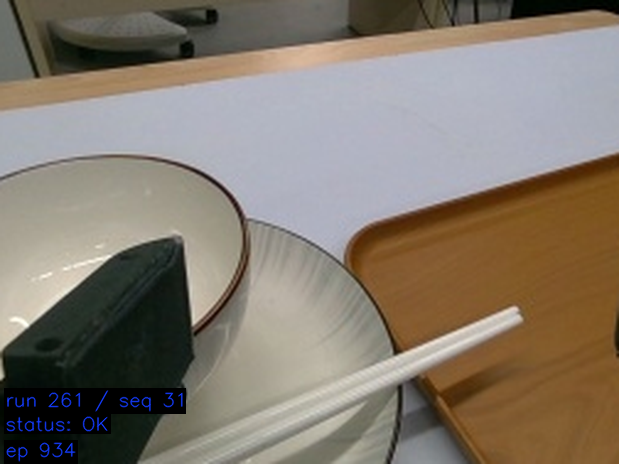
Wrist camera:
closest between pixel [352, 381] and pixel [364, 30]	pixel [352, 381]
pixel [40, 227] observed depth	21 cm
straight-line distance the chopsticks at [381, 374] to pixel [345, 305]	5 cm
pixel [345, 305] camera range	23 cm
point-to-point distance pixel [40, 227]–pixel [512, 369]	20 cm
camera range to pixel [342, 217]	31 cm
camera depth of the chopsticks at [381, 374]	19 cm
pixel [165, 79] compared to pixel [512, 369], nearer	pixel [512, 369]
